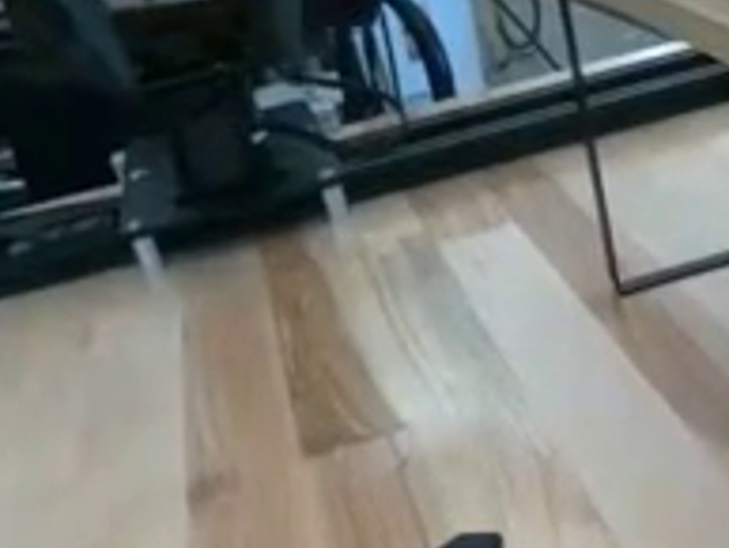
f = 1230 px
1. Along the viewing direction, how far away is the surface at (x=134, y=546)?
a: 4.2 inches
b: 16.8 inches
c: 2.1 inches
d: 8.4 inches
b
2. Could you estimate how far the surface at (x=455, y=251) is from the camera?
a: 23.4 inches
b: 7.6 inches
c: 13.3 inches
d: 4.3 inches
a
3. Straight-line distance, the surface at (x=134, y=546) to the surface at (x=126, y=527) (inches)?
0.5 inches
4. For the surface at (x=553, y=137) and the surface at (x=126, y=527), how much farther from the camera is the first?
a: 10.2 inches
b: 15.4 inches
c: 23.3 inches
a
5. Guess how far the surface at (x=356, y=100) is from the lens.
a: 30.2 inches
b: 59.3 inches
a
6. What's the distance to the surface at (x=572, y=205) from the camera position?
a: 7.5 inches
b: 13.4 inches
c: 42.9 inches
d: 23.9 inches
d
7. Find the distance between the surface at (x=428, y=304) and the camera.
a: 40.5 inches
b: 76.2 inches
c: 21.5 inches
c
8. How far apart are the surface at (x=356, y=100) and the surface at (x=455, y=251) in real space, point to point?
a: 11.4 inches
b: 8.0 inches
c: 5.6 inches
b
